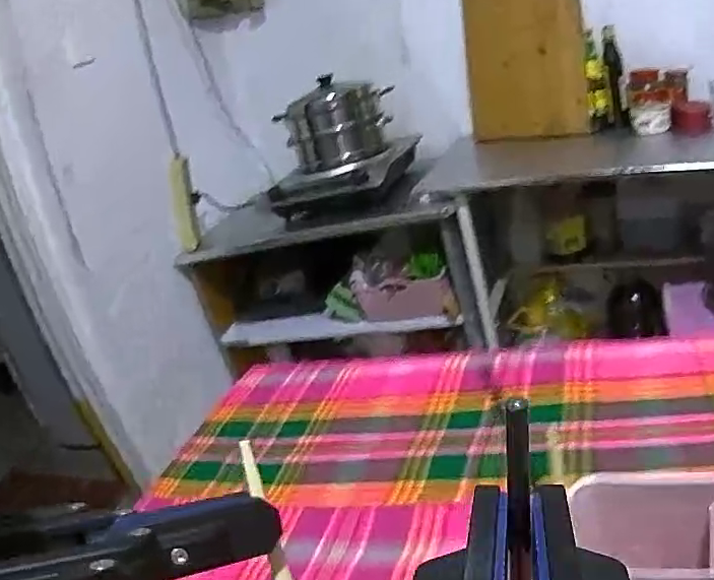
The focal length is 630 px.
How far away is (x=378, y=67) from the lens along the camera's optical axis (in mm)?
1706

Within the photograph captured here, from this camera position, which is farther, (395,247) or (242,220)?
(242,220)

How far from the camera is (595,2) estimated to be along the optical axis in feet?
4.617

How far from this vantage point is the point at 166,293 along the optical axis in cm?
155.6

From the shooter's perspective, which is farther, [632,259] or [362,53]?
[362,53]

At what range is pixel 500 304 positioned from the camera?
1.529 metres

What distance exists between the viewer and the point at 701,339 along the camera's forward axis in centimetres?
59.4

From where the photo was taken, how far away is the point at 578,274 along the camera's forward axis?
1.638 metres

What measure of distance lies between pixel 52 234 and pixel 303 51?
2.916 ft

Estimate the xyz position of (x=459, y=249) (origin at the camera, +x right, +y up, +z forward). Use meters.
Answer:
(0.221, 0.089, 1.347)

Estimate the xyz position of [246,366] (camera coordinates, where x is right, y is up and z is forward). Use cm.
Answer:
(-31.6, -20.6, 174.0)

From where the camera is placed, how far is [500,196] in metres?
1.543

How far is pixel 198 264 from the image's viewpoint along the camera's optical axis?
1.620 metres

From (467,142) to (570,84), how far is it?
1.054ft

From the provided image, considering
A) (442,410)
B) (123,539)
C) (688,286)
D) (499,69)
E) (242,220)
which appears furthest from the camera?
(242,220)

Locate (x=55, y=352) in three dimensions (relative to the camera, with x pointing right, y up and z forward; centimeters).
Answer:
(-78.8, -13.8, 147.4)

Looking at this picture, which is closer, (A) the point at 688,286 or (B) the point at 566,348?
(B) the point at 566,348

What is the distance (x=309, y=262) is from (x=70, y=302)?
64.4 cm

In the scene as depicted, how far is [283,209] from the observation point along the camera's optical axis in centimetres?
150.1

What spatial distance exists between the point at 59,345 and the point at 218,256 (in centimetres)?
46.7

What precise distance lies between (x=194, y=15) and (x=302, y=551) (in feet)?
5.322

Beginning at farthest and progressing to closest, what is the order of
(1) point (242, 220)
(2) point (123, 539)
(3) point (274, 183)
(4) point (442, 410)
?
(3) point (274, 183)
(1) point (242, 220)
(4) point (442, 410)
(2) point (123, 539)

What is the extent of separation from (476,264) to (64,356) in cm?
103.3
